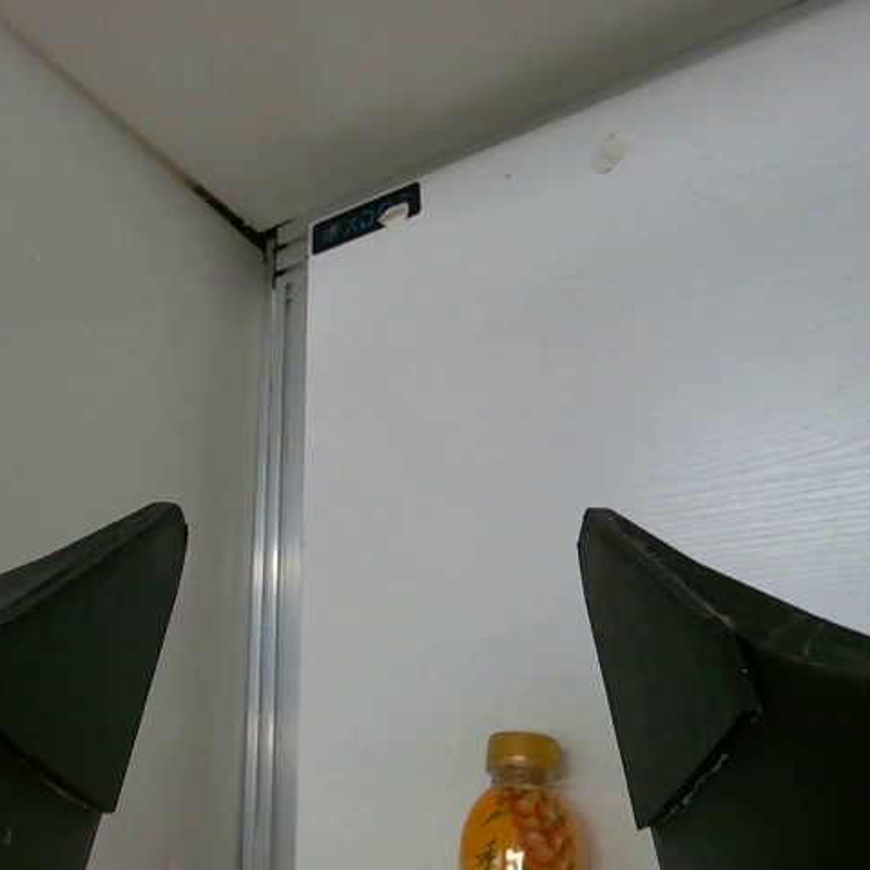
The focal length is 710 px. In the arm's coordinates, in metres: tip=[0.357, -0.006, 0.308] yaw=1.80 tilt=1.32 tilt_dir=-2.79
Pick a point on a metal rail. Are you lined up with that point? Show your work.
Metal rail: pixel (278, 599)
Where the gripper would land if it went straight down: (642, 662)
Gap right in the image ≈ -0.275 m
Gap up in the image ≈ 0.063 m
Image right, in the arm's axes = (cos(yaw), sin(yaw)) = (cos(1.80), sin(1.80)) = (-0.227, 0.974)
Image up, in the arm's axes = (-sin(yaw), cos(yaw)) = (-0.974, -0.227)
Move = gap right × image right + gap up × image up = -0.275 × (-0.227, 0.974) + 0.063 × (-0.974, -0.227) = (0.001, -0.282) m
Goal = tip + move = (0.357, -0.006) + (0.001, -0.282) = (0.358, -0.288) m
Distance to move = √(0.001² + (-0.282)²) = 0.282 m
Lined up (within 0.02 m)? 0.282 ≥ 0.02, so no
